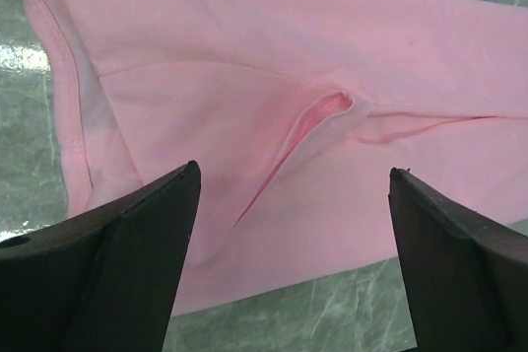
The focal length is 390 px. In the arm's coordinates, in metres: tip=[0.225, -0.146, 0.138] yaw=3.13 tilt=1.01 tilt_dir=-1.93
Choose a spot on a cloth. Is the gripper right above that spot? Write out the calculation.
Cloth: pixel (302, 84)
Where the gripper would land: (214, 160)
Gap right in the image ≈ 0.061 m
Gap up in the image ≈ 0.055 m
Image right, in the arm's axes = (cos(yaw), sin(yaw)) = (cos(3.13), sin(3.13)) = (-1.000, 0.012)
Image up, in the arm's axes = (-sin(yaw), cos(yaw)) = (-0.012, -1.000)
Move = gap right × image right + gap up × image up = 0.061 × (-1.000, 0.012) + 0.055 × (-0.012, -1.000) = (-0.062, -0.054) m
Goal = tip + move = (0.225, -0.146) + (-0.062, -0.054) = (0.163, -0.200) m
Length of the move = √((-0.062)² + (-0.054)²) = 0.082 m
Lined up (within 0.02 m)? 0.082 ≥ 0.02, so no
